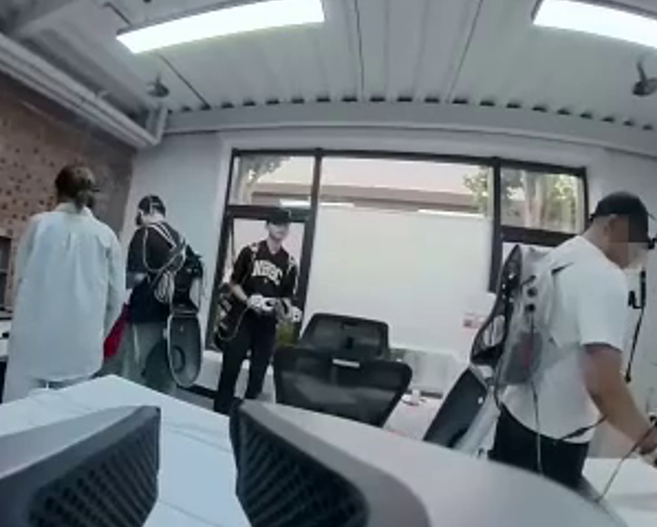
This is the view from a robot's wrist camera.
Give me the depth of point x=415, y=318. 10.7 ft
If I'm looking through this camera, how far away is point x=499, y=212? 10.6 ft
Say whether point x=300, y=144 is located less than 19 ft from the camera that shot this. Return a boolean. True
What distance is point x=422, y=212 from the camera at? 10.9 ft
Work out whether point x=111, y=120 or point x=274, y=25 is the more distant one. Point x=111, y=120
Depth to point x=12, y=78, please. 5.2 ft
